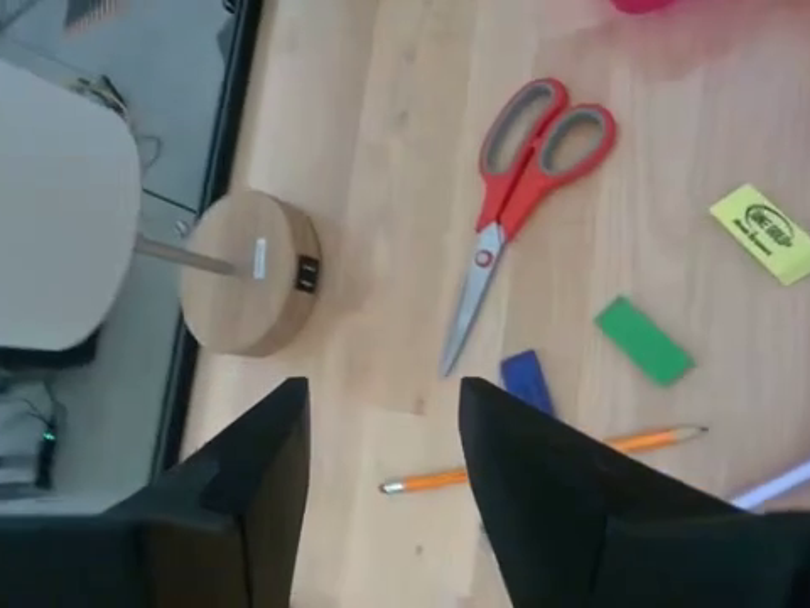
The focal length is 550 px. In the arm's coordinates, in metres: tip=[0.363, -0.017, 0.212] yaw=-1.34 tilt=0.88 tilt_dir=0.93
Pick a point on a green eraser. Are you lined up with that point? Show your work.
Green eraser: at (633, 331)
Where the gripper would land if lowered straight down: (624, 441)
Gap right in the picture ≈ 0.013 m
Gap up in the picture ≈ 0.054 m
Picture right, in the arm's axes = (cos(yaw), sin(yaw)) = (cos(-1.34), sin(-1.34)) = (0.229, -0.973)
Picture up, in the arm's axes = (-sin(yaw), cos(yaw)) = (0.973, 0.229)
Move = gap right · picture right + gap up · picture up = 0.013 · (0.229, -0.973) + 0.054 · (0.973, 0.229) = (0.056, 0.000) m
Goal = tip + move = (0.363, -0.017) + (0.056, 0.000) = (0.419, -0.017) m
Length of the move = √(0.056² + 0.000²) = 0.056 m
Lined up (within 0.02 m)? 0.056 ≥ 0.02, so no
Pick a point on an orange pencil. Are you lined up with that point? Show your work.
Orange pencil: at (653, 439)
Where the gripper would land if lowered straight down: (624, 441)
Gap right in the picture ≈ 0.014 m
Gap up in the picture ≈ 0.000 m
Picture right, in the arm's axes = (cos(yaw), sin(yaw)) = (cos(-1.34), sin(-1.34)) = (0.229, -0.973)
Picture up, in the arm's axes = (-sin(yaw), cos(yaw)) = (0.973, 0.229)
Move = gap right · picture right + gap up · picture up = 0.014 · (0.229, -0.973) + 0.000 · (0.973, 0.229) = (0.003, -0.014) m
Goal = tip + move = (0.363, -0.017) + (0.003, -0.014) = (0.366, -0.031) m
Length of the move = √(0.003² + (-0.014)²) = 0.014 m
Lined up (within 0.02 m)? 0.014 < 0.02, so yes
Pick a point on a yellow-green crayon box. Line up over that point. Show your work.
Yellow-green crayon box: at (755, 220)
Where the gripper would land if lowered straight down: (624, 441)
Gap right in the picture ≈ 0.071 m
Gap up in the picture ≈ 0.097 m
Picture right, in the arm's axes = (cos(yaw), sin(yaw)) = (cos(-1.34), sin(-1.34)) = (0.229, -0.973)
Picture up, in the arm's axes = (-sin(yaw), cos(yaw)) = (0.973, 0.229)
Move = gap right · picture right + gap up · picture up = 0.071 · (0.229, -0.973) + 0.097 · (0.973, 0.229) = (0.111, -0.047) m
Goal = tip + move = (0.363, -0.017) + (0.111, -0.047) = (0.474, -0.064) m
Length of the move = √(0.111² + (-0.047)²) = 0.121 m
Already lined up (within 0.02 m)? 0.121 ≥ 0.02, so no
